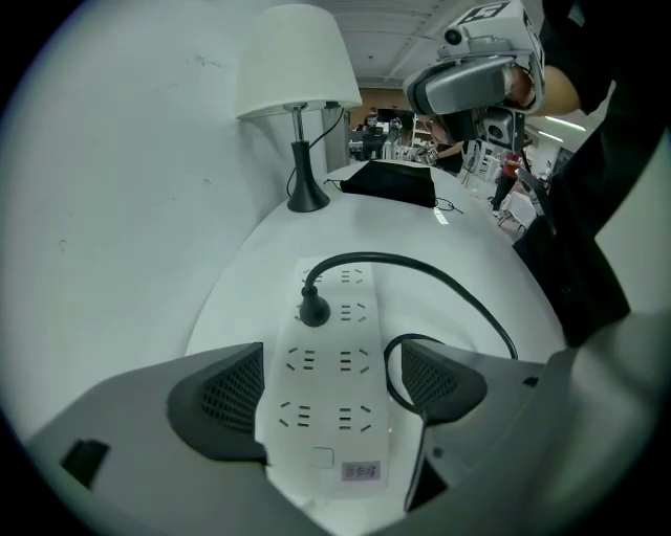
Prompt: What is the distance between the point at column 322, row 149 and the plug located at column 311, row 310, measured point to point, in mm? Answer in JSON.
Response: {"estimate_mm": 1023}

Prompt: quick q: the plug located at column 311, row 310 farther from cam than the point at column 239, row 138? Answer in JSON.
Response: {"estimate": false}

Prompt: Give the depth of the point at column 215, row 209 relative to the camera. I need it in mm. Answer in JSON.
Response: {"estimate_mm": 189}

Prompt: What is the true 3D distance from the point at column 294, row 395 to the point at column 215, row 209, in mm? Answer in JSON.
Response: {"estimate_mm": 248}

Prompt: what is distance of the point at column 331, row 207 to the camera
I need it in mm. Answer in JSON.
Response: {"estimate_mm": 325}

